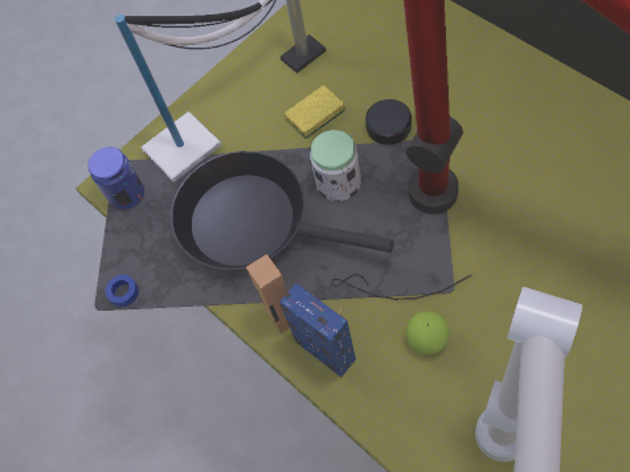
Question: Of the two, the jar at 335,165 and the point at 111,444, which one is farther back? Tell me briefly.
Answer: the point at 111,444

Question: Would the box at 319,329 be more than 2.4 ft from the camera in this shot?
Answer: yes

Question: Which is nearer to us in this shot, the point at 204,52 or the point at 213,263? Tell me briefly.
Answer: The point at 213,263 is closer to the camera.

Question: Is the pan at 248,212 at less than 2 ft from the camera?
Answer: no

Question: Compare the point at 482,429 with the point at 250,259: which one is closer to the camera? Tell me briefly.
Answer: The point at 482,429 sits closer.

